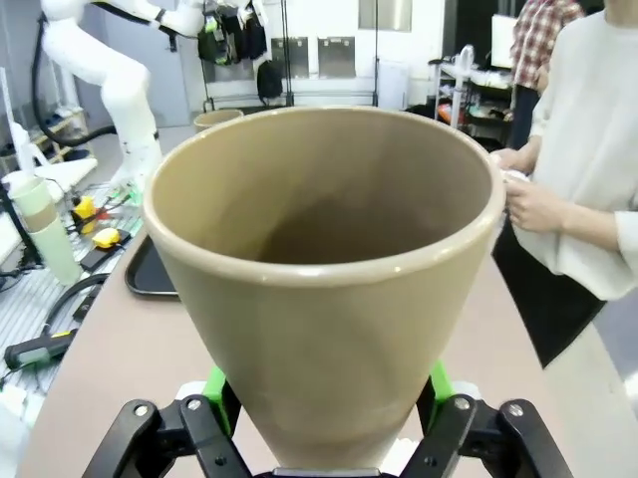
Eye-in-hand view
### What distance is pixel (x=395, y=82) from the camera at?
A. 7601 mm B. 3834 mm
B.

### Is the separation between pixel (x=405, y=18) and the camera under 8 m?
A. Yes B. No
A.

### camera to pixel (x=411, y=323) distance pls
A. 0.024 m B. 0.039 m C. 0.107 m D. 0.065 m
D.

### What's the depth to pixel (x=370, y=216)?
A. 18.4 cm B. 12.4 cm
B.

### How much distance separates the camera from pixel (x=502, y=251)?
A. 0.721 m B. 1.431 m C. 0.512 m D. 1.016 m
A.

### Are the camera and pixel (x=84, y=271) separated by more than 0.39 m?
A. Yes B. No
A.

